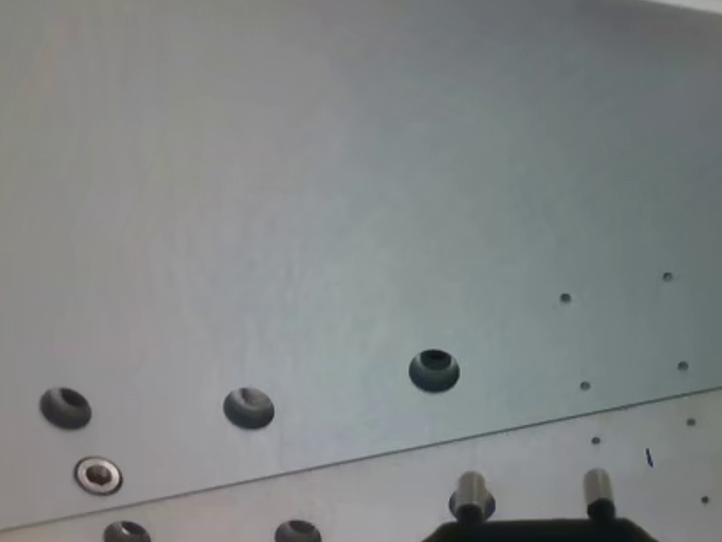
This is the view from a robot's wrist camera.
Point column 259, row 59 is 0.0 in above the tabletop.
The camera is 13.4 in above the tabletop.
